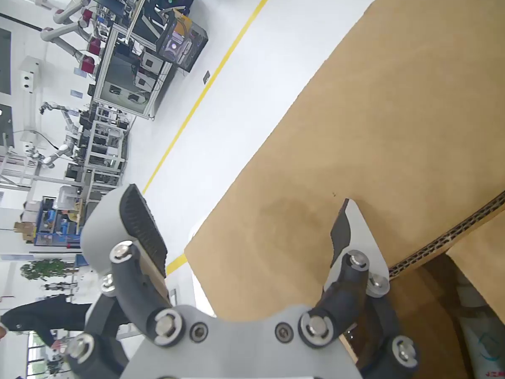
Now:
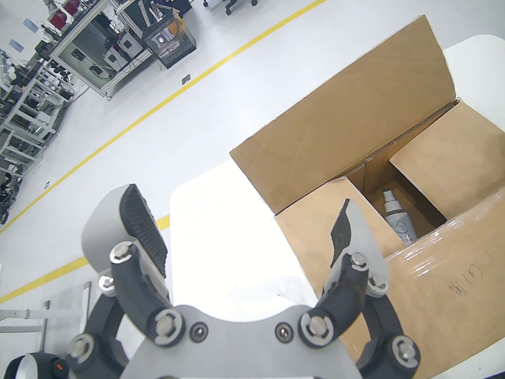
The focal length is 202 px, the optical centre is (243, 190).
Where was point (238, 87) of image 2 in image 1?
[256, 67]
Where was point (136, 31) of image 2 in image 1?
[150, 47]
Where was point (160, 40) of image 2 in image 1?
[173, 46]
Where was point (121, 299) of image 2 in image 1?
on the gripper
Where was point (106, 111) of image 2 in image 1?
[153, 131]
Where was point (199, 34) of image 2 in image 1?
[208, 22]
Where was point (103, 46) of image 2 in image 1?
[131, 74]
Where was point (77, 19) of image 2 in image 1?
[102, 58]
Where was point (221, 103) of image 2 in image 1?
[243, 92]
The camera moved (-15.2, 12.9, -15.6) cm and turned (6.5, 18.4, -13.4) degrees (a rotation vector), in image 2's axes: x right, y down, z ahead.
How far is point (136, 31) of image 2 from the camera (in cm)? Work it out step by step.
Match in image 1: (150, 47)
Lens distortion: too large to triangulate
Estimated depth ≈ 238.1 cm
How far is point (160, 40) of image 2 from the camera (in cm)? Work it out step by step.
Match in image 1: (173, 46)
Lens distortion: too large to triangulate
Estimated depth ≈ 225.6 cm
